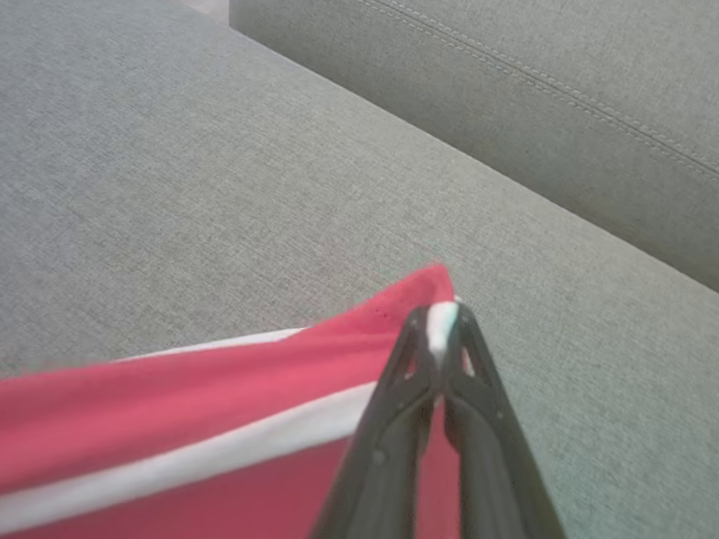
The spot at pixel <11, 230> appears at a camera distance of 20.8 cm.
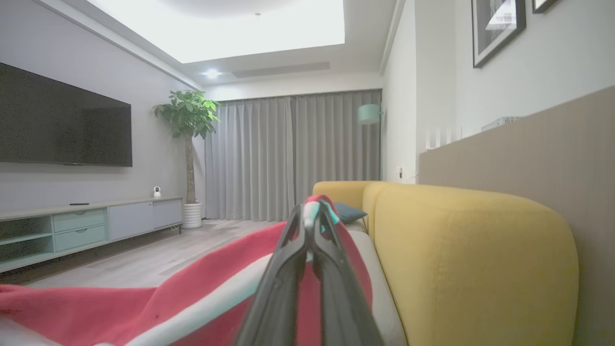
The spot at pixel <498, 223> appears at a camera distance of 47.0 cm.
